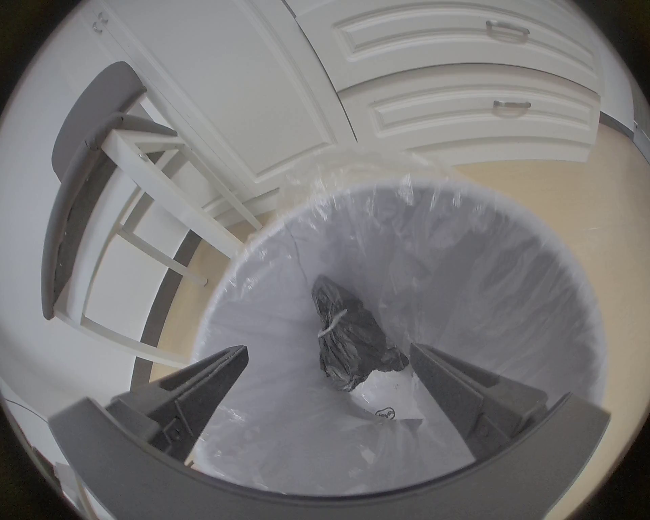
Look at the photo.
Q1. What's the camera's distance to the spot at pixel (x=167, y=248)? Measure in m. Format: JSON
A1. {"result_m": 0.741}

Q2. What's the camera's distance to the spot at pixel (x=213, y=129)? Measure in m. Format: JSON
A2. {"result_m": 0.372}

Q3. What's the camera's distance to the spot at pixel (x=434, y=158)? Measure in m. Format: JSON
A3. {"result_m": 0.378}

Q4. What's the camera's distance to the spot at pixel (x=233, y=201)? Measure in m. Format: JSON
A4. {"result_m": 0.525}

